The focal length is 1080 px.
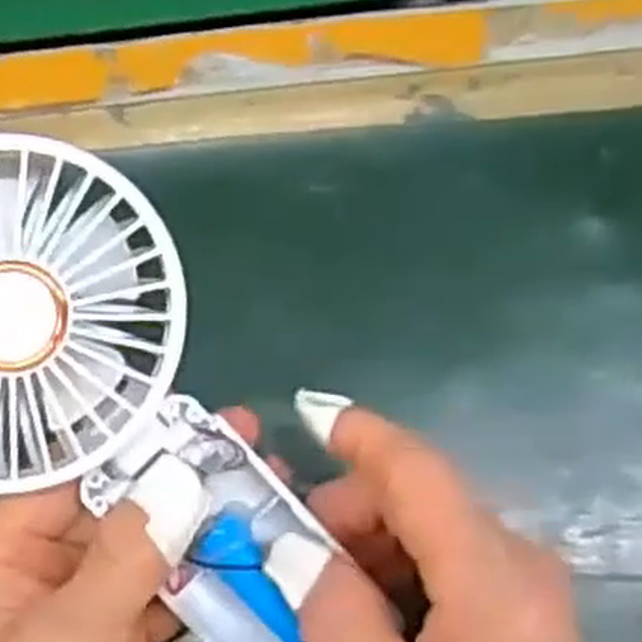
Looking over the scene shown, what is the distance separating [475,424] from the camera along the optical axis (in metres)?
0.390

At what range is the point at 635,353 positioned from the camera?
39.1 centimetres

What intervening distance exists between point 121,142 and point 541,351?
17.0 cm

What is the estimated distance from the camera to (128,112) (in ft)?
1.279

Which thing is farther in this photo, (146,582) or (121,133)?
(121,133)

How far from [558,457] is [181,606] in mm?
150

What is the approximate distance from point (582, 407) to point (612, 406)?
0.033 feet

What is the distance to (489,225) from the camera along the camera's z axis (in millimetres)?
401

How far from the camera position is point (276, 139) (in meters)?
0.402

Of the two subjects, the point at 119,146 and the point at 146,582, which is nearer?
the point at 146,582

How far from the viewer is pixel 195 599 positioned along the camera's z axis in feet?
0.983

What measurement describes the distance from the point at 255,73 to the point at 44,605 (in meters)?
0.216

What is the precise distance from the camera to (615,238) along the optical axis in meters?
0.400

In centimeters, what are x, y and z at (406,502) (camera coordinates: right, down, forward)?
(2.1, 4.5, 27.9)

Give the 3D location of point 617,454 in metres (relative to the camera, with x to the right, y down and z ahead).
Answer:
(0.100, 0.045, 0.384)

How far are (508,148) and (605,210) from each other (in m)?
0.041

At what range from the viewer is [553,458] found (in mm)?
385

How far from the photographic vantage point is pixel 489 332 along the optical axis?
1.301 feet

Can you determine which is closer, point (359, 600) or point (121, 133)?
point (359, 600)

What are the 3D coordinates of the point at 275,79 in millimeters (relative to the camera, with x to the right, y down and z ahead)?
(-18, -91, 401)

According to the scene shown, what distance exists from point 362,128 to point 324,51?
33 mm
